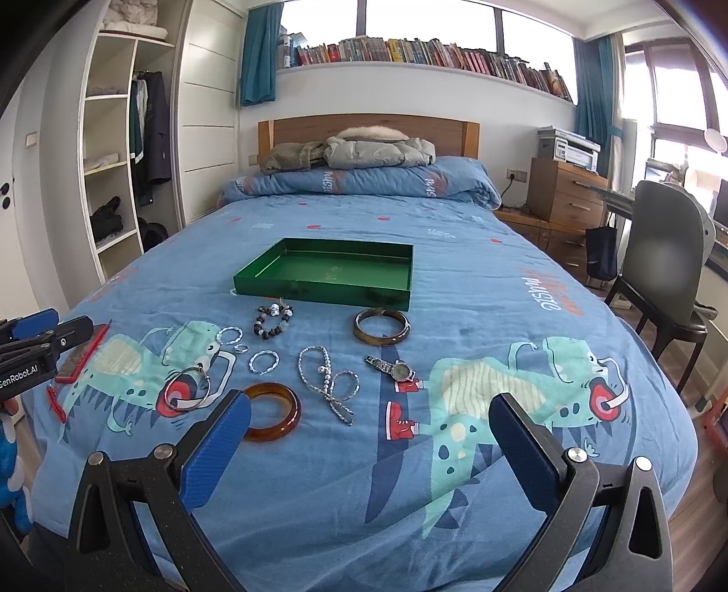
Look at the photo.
The distance from the camera to the spot at pixel <328, 140> is 1.361 metres.
Along the optical axis, the spot at pixel <333, 336> is offset behind the spot at pixel <205, 472> by 0.302 metres.
With the spot at pixel <414, 334> set to zero depth, the spot at pixel <528, 125> sits at 1.107 metres.
The camera's distance to the spot at pixel <412, 516> comes out to 0.174 metres.
